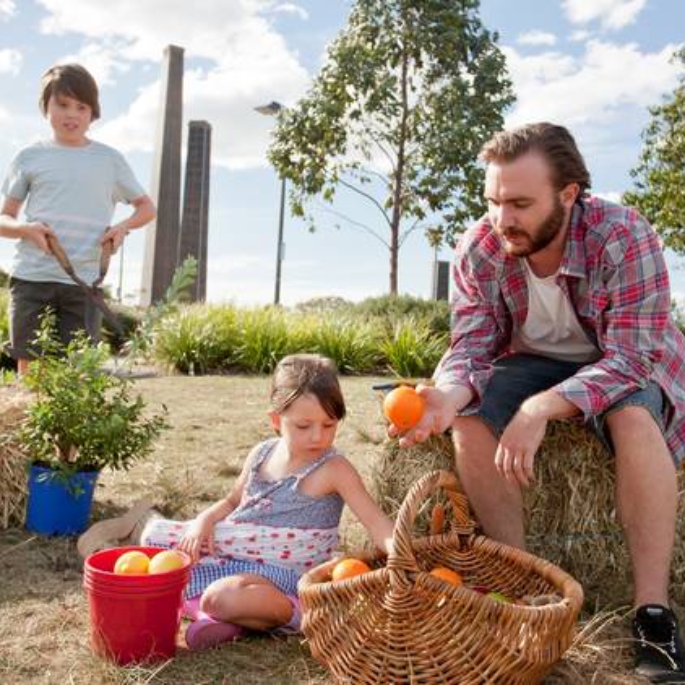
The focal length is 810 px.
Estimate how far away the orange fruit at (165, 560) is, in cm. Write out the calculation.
Edge pixels: (148, 565), (187, 560)
Actual span ≈ 9.9 cm
Span in pixels = √((187 − 148)² + (565 − 560)²) = 39 px
Depth = focal length × actual span / span in pixels = 810 × 9.9 / 39 = 205.6 cm
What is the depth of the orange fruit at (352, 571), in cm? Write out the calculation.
Edge pixels: (330, 576), (369, 565)
Actual span ≈ 10.0 cm
Span in pixels = √((369 − 330)² + (576 − 565)²) = 41 px
Depth = focal length × actual span / span in pixels = 810 × 10.0 / 41 = 197.6 cm
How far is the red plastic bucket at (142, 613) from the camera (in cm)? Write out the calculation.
Edge pixels: (135, 546), (135, 664)
Actual span ≈ 28.2 cm
Span in pixels = 664 − 546 = 118 px
Depth = focal length × actual span / span in pixels = 810 × 28.2 / 118 = 193.6 cm
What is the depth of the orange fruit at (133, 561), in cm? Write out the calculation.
Edge pixels: (114, 562), (149, 562)
Actual span ≈ 8.8 cm
Span in pixels = 149 − 114 = 35 px
Depth = focal length × actual span / span in pixels = 810 × 8.8 / 35 = 203.7 cm
